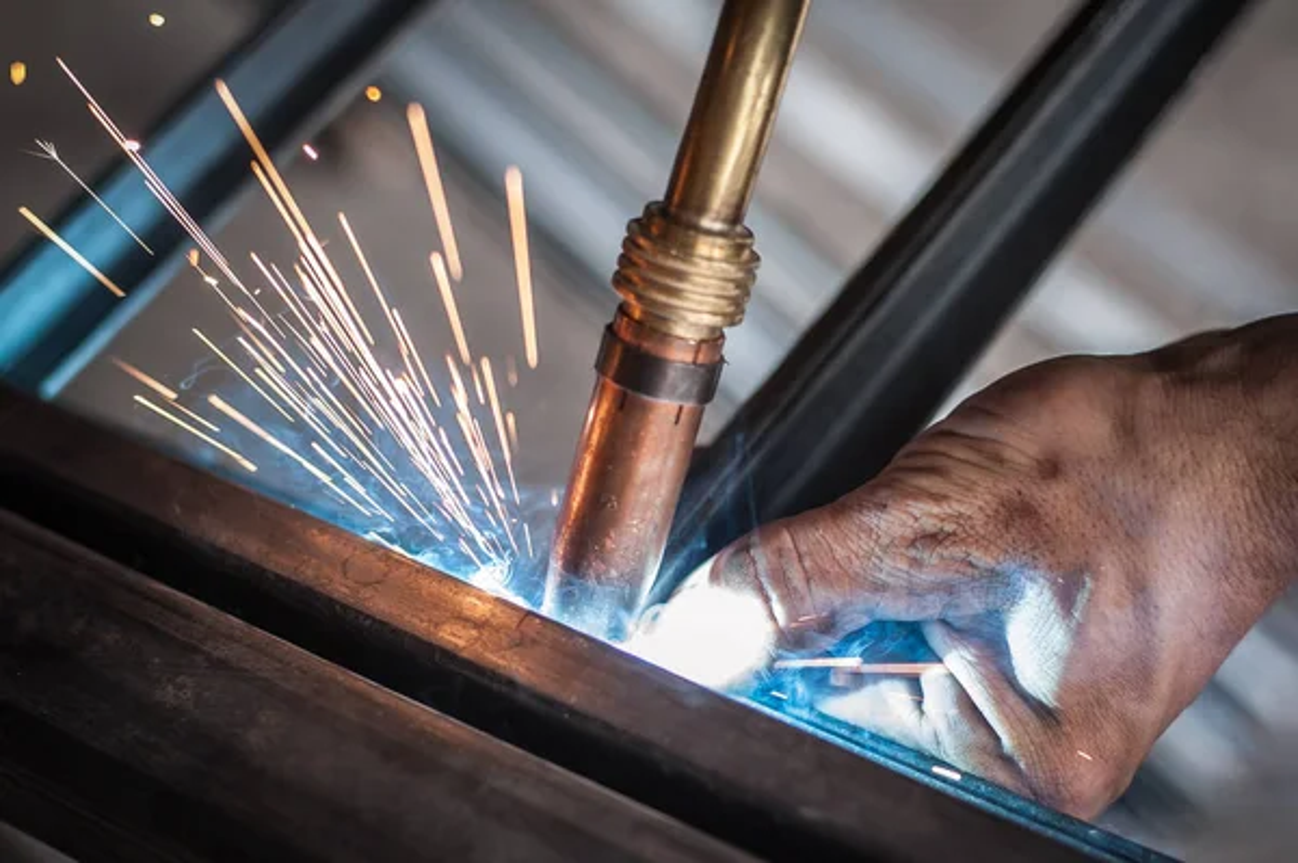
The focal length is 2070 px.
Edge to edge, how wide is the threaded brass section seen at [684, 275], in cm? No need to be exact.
2 cm
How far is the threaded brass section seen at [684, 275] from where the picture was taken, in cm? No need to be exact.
That's 35 cm.
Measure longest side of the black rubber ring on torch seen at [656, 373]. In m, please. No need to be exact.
close to 0.02 m
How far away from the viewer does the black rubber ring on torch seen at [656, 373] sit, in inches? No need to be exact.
It's roughly 14 in from the lens.
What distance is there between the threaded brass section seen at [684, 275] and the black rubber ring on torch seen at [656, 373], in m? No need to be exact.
Roughly 0.02 m.
